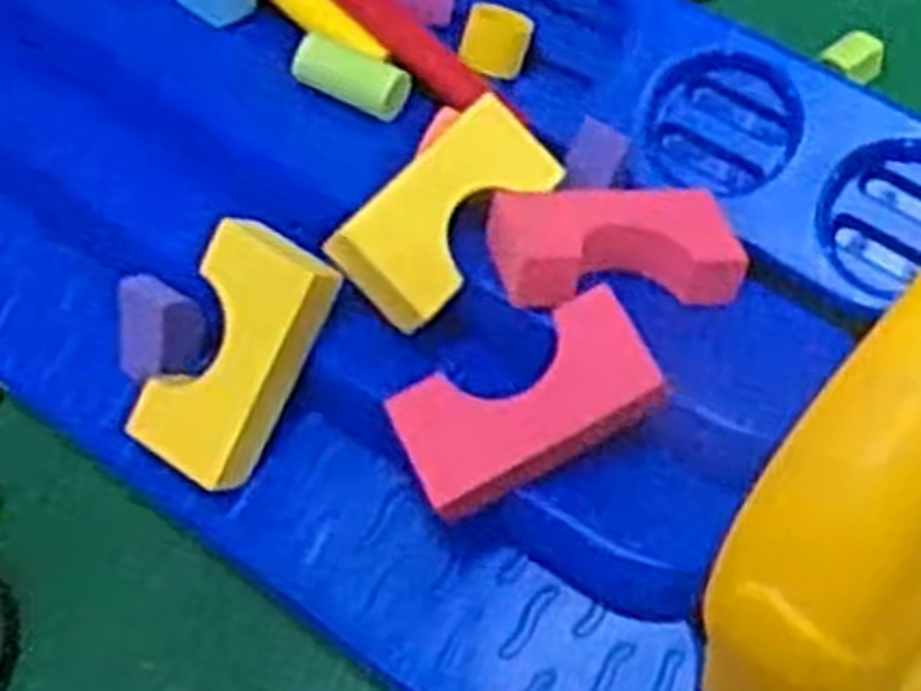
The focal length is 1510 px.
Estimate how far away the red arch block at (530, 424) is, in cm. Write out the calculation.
Opposite edges: (410, 465), (642, 339)
Actual size ≈ 14.9 cm
Size in pixels = sqrt((642 - 410)^2 + (465 - 339)^2) = 264 px
Depth = focal length * actual size / size in pixels = 1510 * 14.9 / 264 = 85.2 cm
